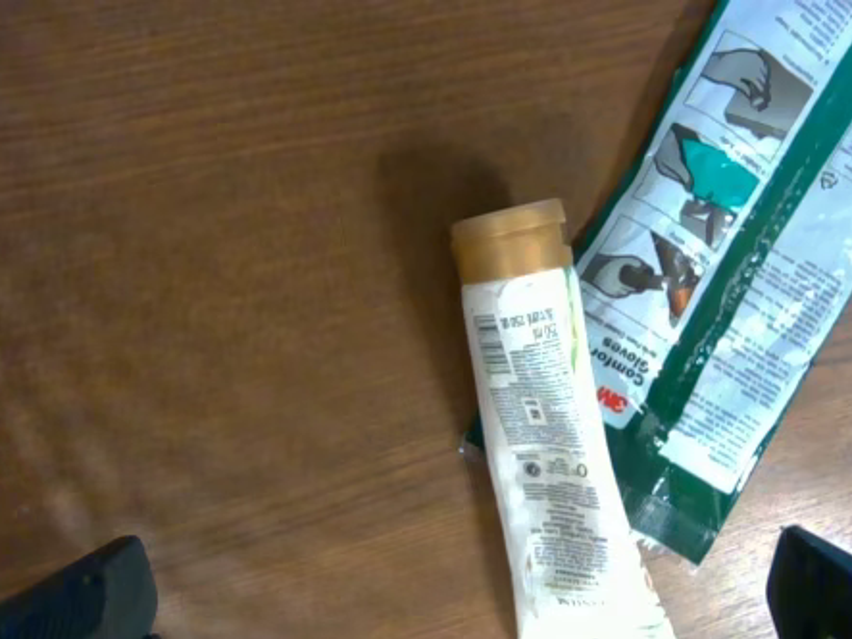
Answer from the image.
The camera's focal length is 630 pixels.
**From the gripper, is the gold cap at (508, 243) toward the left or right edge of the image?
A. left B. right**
B

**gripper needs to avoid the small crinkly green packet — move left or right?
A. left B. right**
A

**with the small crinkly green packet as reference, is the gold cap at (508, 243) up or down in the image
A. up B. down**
B

